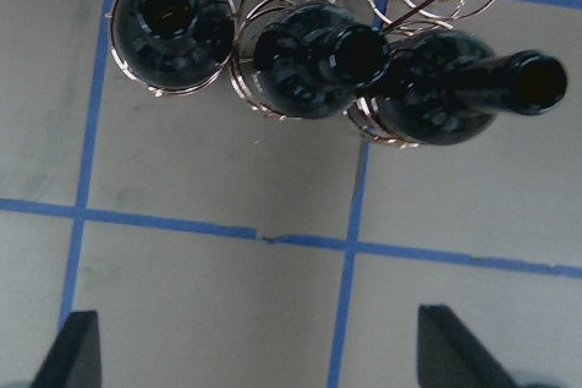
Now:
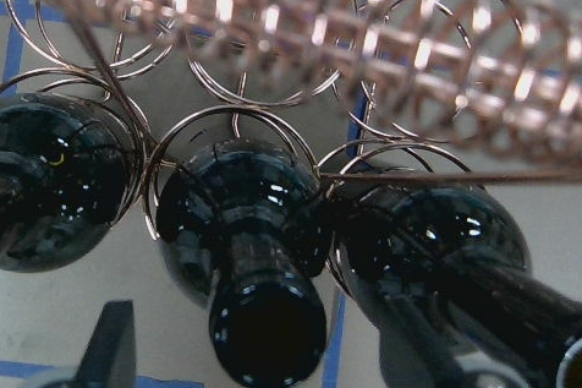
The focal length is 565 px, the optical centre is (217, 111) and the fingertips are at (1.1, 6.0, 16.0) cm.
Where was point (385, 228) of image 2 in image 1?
[408, 63]
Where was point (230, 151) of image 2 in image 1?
[302, 7]
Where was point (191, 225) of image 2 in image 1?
[283, 53]
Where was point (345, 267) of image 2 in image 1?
[378, 100]
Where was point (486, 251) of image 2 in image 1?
[474, 59]
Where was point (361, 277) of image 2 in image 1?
[394, 99]
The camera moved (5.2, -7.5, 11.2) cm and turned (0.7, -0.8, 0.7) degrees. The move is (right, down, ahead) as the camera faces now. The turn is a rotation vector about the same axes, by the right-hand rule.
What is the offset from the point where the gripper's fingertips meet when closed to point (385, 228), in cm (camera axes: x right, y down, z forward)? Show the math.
In image 1: (408, 63)
Lens distortion: small
With the camera's turn undone = (408, 63) rotated by (-0.7, 0.8, -0.7) degrees = (416, 67)
Parallax in y = 67 - 228 = -161 px
Pixels from centre = 67 - 111 = -44 px
Depth = (focal length × move down - pixels from centre × move ahead) / parallax = (565 × (-7.5) - (-44) × 11.2) / (-161) = (-4237.5 - (-492.8)) / (-161) = -3744.7 / (-161) = 23.3 cm
Right of the camera = (x - centre x) × depth / focal length = (385 - 217) × 23.3 / 565 = 6.9 cm
Down from the camera = (y - centre y) × depth / focal length = (228 - 111) × 23.3 / 565 = 4.8 cm
Offset = (right, down, depth) - fingertips = (6.9, 4.8, 23.3) - (1.1, 6.0, 16.0) = (5.8, -1.2, 7.3) cm
Would the fingertips close on that exact spot? no
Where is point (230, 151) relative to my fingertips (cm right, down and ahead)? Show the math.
In image 1: (302, 7)
Lens distortion: small
With the camera's turn undone = (302, 7) rotated by (-0.7, 0.8, -0.7) degrees = (309, 13)
Parallax in y = 13 - 151 = -138 px
Pixels from centre = 13 - 111 = -98 px
Depth = (focal length × move down - pixels from centre × move ahead) / parallax = (565 × (-7.5) - (-98) × 11.2) / (-138) = (-4237.5 - (-1097.6)) / (-138) = -3139.9 / (-138) = 22.8 cm
Right of the camera = (x - centre x) × depth / focal length = (230 - 217) × 22.8 / 565 = 0.5 cm
Down from the camera = (y - centre y) × depth / focal length = (151 - 111) × 22.8 / 565 = 1.6 cm
Offset = (right, down, depth) - fingertips = (0.5, 1.6, 22.8) - (1.1, 6.0, 16.0) = (-0.6, -4.4, 6.8) cm
Would the fingertips close on that exact spot? no
